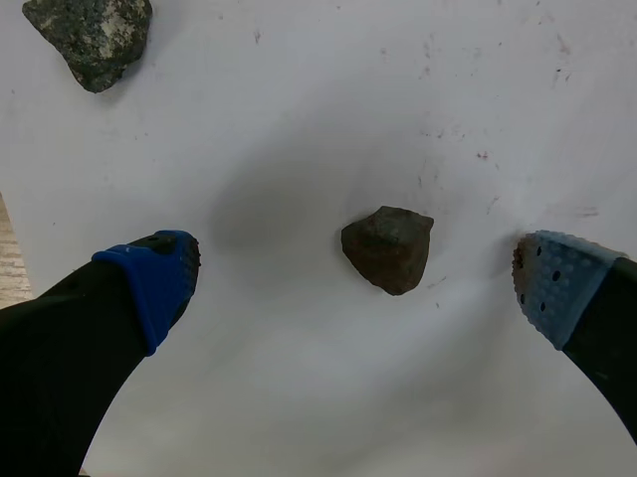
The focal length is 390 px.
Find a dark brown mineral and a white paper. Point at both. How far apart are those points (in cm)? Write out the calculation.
Dark brown mineral: pixel (388, 249), depth ~ 10.0 cm
White paper: pixel (300, 398), depth ~ 14.9 cm
Offset in the image plane ~ 6.3 cm
Depth offset = 14.9 - 10.0 = 4.9 cm
Straight-line distance = sqrt(offset in the image plane**2 + depth offset**2) = sqrt(6.3**2 + 4.9**2) = 8.0 cm
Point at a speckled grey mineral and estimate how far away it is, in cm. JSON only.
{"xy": [91, 34], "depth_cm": 8.5}
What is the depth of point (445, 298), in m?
0.127
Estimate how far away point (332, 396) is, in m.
0.148
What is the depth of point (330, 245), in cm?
12.2
